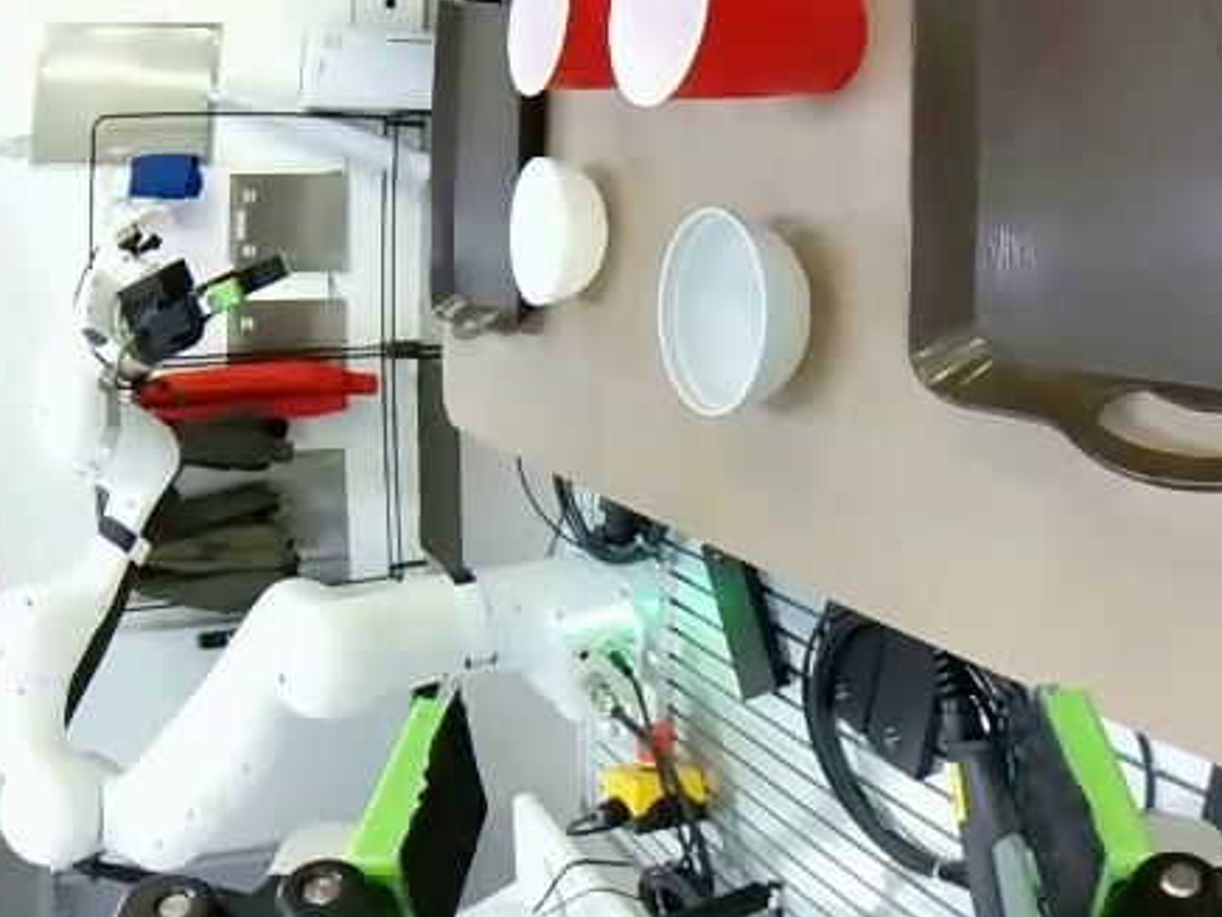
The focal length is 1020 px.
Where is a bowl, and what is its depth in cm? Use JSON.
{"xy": [559, 220], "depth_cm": 71.9}
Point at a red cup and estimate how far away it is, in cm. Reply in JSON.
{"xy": [718, 18], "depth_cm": 43.0}
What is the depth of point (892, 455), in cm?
50.3
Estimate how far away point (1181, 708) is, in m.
0.363
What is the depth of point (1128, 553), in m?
0.384
